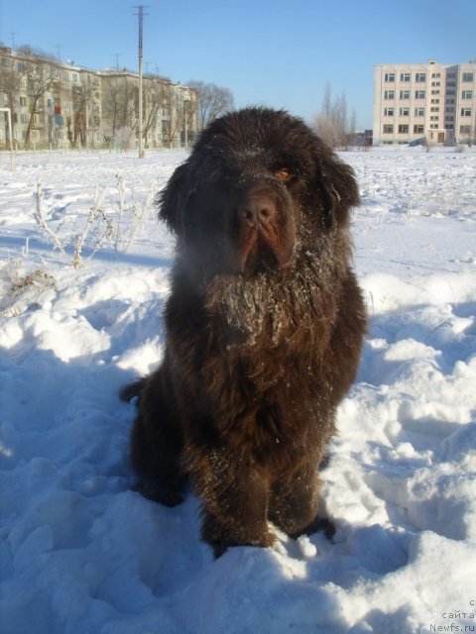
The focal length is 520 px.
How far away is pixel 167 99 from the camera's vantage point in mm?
63844

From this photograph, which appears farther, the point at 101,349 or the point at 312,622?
the point at 101,349

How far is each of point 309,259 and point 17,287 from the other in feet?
13.1

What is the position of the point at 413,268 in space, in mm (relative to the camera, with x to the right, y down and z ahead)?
(1831, -503, 5461)

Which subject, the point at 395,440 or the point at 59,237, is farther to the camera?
the point at 59,237

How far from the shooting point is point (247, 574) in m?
1.85

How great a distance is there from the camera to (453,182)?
14.1 m

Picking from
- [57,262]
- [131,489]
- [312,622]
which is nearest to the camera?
[312,622]

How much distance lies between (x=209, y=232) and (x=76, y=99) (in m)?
71.6

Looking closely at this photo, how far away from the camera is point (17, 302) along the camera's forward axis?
4941mm

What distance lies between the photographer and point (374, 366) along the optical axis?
368 cm

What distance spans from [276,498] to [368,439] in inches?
32.8

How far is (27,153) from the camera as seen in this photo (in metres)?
43.2

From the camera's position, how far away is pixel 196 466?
2.16 metres

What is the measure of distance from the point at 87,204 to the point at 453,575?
10683mm

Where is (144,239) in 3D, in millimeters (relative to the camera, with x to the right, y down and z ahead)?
(-1365, -1134, 7602)

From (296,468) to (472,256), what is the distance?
4.54 m

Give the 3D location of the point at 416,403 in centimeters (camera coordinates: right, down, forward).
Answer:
(105, 51, 308)

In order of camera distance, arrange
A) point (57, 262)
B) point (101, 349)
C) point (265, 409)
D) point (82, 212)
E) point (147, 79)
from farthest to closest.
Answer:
point (147, 79)
point (82, 212)
point (57, 262)
point (101, 349)
point (265, 409)

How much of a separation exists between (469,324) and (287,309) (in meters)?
2.70

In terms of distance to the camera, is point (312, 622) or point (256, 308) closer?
point (312, 622)

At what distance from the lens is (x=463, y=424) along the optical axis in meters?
2.96

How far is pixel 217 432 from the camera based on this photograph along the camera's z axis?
6.81 ft
